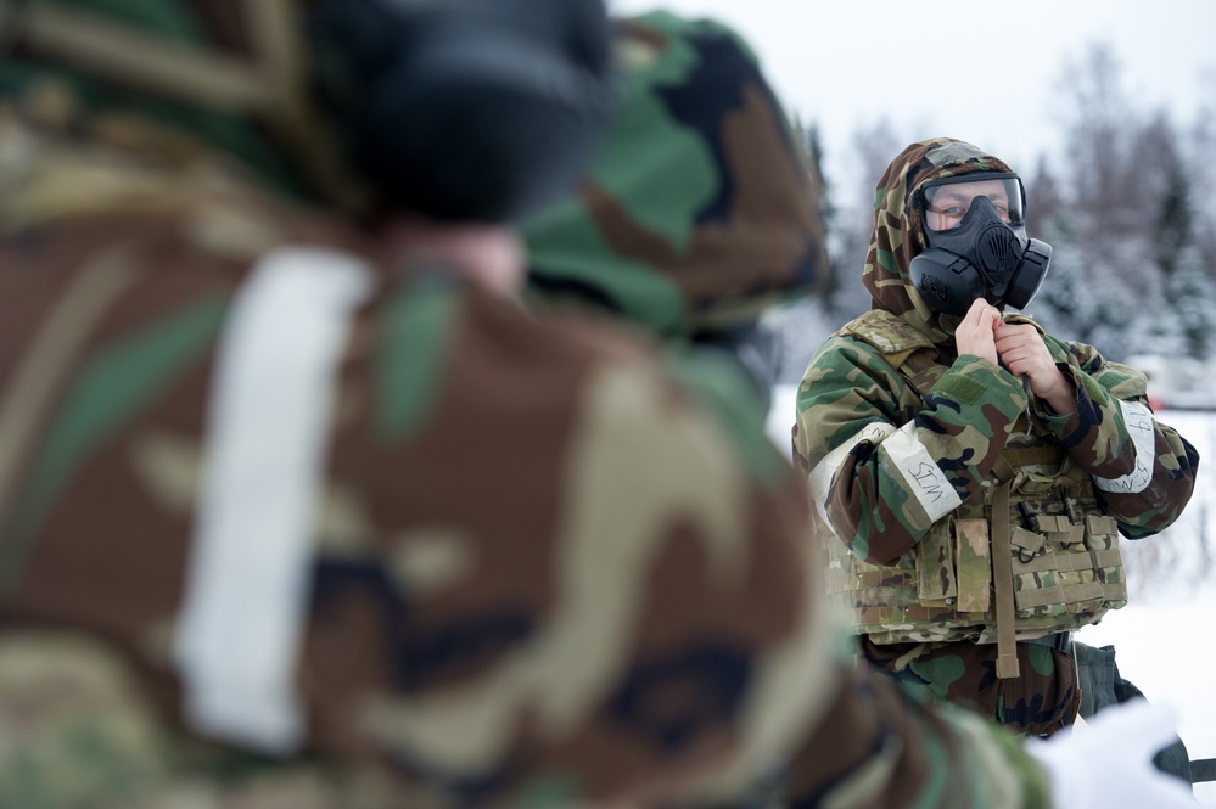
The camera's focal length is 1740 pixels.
Estimate the soldier in gas mask at (979, 450)'s real width, not how big it looks in the image. Give it in m. Digits only. Answer: 0.56
How long is the woodland camouflage jacket at (964, 431) please? Give it in m. Digits only. Answer: 0.73
What's the physical length of the gas mask lens at (967, 192)? Give it in m. Digits only. Answer: 0.15
